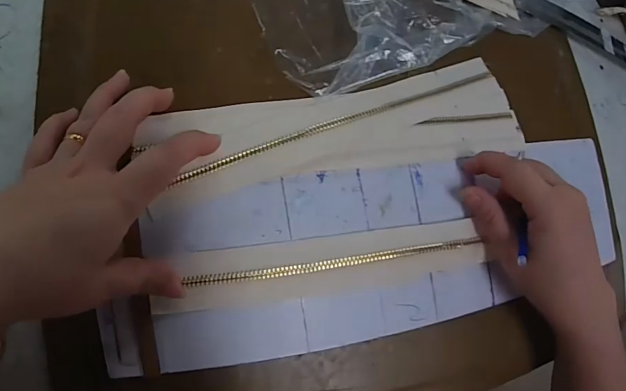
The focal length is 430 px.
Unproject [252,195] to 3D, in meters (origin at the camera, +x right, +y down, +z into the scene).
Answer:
(-0.035, 0.000, 0.252)

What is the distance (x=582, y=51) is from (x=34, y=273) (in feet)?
1.65

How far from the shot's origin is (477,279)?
0.28 m

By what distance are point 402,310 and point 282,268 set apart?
83mm

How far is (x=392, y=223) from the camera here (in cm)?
27.2

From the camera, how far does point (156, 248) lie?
23.2 centimetres

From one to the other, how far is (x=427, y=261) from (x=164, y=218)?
0.17 meters

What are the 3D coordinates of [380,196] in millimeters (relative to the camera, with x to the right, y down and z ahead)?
(43, 1, 274)

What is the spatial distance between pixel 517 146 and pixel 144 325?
293 millimetres

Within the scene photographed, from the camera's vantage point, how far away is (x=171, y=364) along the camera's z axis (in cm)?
22.3

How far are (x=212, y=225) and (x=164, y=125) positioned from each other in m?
0.07

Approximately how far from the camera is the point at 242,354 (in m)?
0.23

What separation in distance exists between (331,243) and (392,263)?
4.2cm

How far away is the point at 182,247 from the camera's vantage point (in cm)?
23.6

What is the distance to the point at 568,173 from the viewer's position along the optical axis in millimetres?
320

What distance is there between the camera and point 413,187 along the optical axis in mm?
282

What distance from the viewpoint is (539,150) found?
31.6 centimetres

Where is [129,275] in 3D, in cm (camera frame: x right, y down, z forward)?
(-9.1, 4.1, 19.8)
